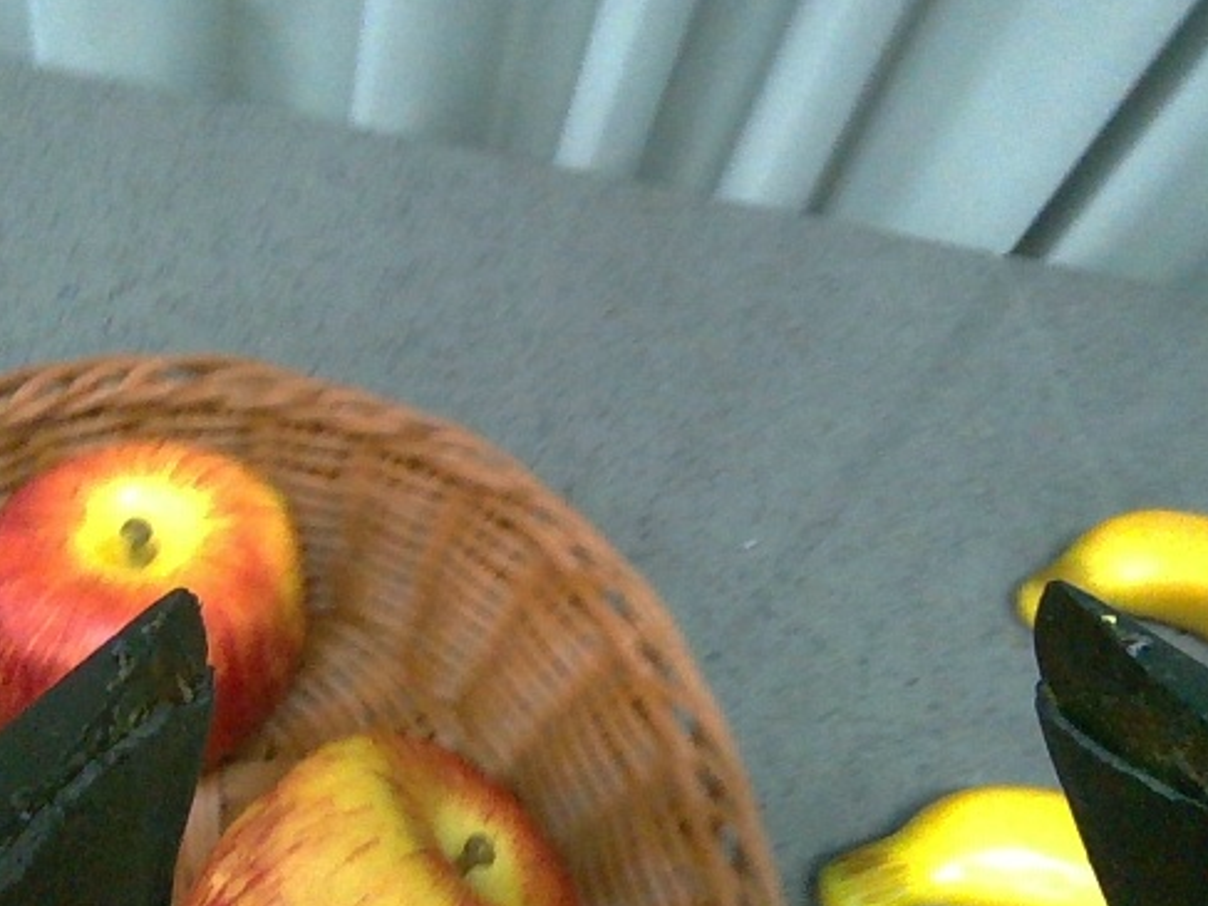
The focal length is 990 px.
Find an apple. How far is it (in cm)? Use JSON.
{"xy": [390, 860], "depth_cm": 16.2}
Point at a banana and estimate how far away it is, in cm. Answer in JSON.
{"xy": [1199, 574], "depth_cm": 33.7}
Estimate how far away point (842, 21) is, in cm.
42.5
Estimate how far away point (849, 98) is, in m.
0.461
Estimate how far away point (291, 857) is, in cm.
16.5
